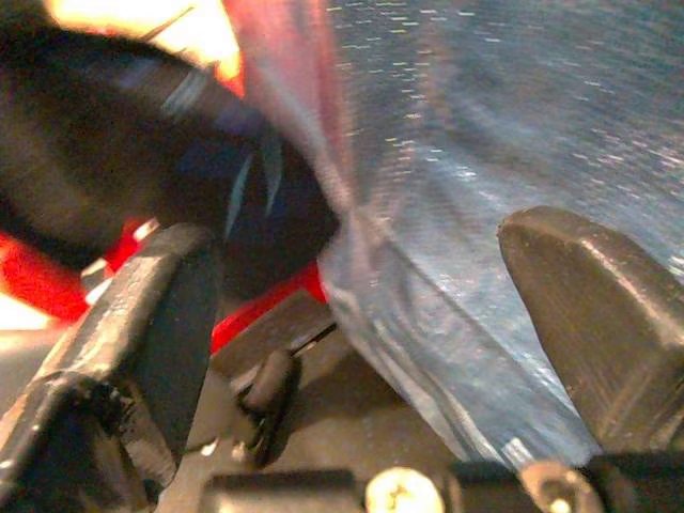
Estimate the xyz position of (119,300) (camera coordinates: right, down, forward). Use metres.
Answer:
(-0.033, 0.007, 0.065)

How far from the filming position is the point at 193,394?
0.249 feet

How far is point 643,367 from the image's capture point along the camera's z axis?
0.202 ft

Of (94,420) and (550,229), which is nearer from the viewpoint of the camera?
(94,420)

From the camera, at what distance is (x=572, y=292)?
0.075 metres

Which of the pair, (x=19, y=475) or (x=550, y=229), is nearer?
(x=19, y=475)

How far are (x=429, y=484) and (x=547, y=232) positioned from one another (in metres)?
0.051

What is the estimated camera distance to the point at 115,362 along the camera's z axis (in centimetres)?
5.8

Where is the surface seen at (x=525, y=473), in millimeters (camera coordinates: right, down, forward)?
(24, 29, 56)

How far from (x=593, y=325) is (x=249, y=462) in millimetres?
709

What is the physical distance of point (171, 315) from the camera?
0.069 meters

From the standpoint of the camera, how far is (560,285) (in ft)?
0.260

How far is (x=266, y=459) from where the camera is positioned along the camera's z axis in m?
0.680

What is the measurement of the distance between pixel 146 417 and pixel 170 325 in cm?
1.4

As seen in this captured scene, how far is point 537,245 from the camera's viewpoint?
86 millimetres

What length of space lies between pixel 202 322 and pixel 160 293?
0.015 m

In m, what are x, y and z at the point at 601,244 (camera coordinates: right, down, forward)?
(0.043, -0.001, 0.072)

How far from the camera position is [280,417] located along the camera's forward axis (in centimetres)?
73.2

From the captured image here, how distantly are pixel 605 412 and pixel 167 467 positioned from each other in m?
0.071
